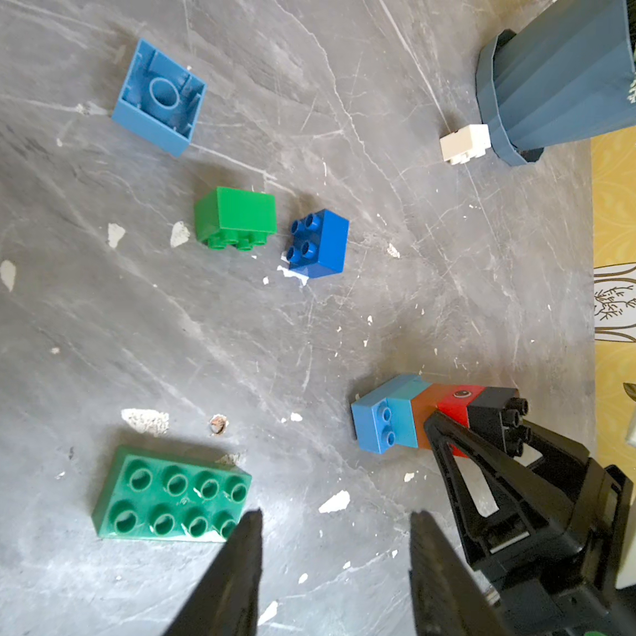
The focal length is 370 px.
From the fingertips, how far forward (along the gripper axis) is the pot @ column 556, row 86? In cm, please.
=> Around 33.8 centimetres forward.
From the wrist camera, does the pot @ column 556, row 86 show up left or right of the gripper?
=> My answer: right.
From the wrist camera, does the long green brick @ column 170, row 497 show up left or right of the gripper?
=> Pretty sure it's left.
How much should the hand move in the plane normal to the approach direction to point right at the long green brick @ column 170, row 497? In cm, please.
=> Shift 7.3 centimetres left and 5.5 centimetres down.
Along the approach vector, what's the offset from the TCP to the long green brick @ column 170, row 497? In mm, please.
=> Estimated 55 millimetres.
